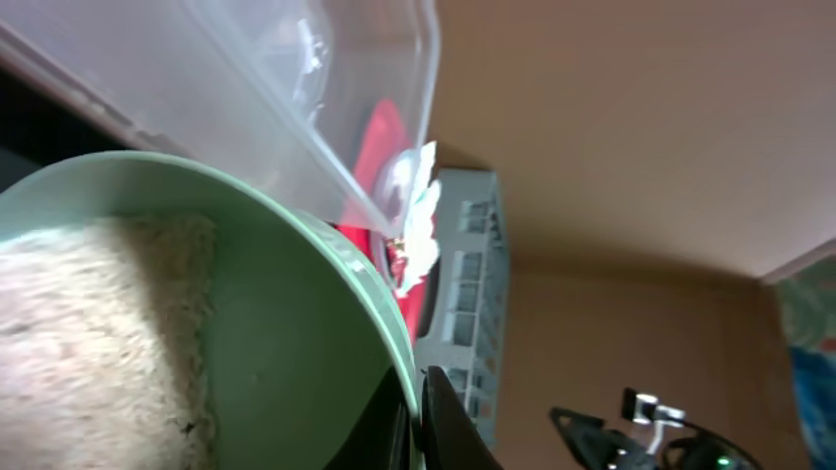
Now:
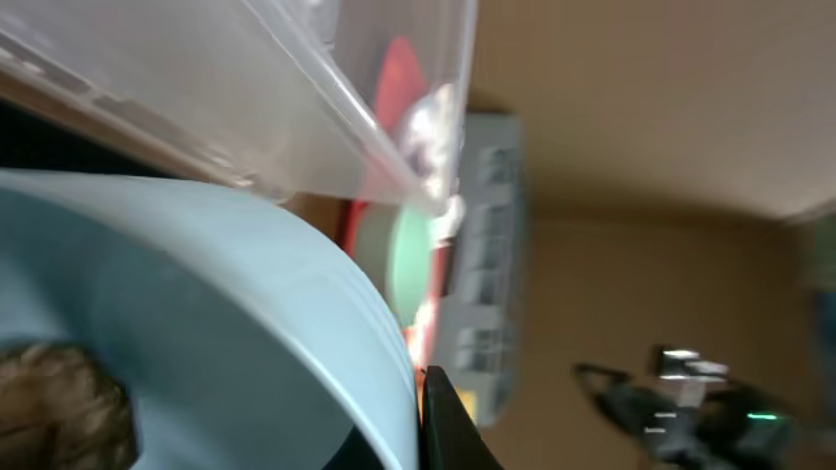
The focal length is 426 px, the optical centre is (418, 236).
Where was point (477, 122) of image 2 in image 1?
[457, 175]
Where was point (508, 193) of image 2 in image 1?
[485, 243]
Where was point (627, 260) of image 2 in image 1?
[610, 315]
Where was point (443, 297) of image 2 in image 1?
[422, 336]
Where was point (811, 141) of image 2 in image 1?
[761, 203]
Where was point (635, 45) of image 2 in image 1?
[592, 113]
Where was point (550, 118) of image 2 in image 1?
[526, 176]
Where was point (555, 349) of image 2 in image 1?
[541, 403]
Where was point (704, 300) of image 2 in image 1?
[685, 356]
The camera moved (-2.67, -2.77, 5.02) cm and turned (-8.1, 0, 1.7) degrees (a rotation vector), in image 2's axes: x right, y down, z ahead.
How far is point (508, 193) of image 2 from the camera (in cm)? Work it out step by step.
In image 1: (485, 243)
Lens distortion: small
Without the rotation = (485, 243) rotated by (8.1, 0, -1.7) degrees = (485, 180)
Shift in x = 485 - 508 = -23 px
Pixels from centre = 485 - 418 = 67 px
Depth = (focal length * move right - pixels from centre * move ahead) / shift = (426 * (-2.67) - 67 * 5.02) / (-23) = (-1137.42 - 336.34) / (-23) = -1473.76 / (-23) = 64.1 cm
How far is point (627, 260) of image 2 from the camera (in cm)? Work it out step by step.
In image 1: (610, 315)
Lens distortion: small
Without the rotation = (610, 315) rotated by (8.1, 0, -1.7) degrees = (608, 248)
Shift in x = 608 - 627 = -19 px
Pixels from centre = 608 - 418 = 190 px
Depth = (focal length * move right - pixels from centre * move ahead) / shift = (426 * (-2.67) - 190 * 5.02) / (-19) = (-1137.42 - 953.8) / (-19) = -2091.22 / (-19) = 110.1 cm
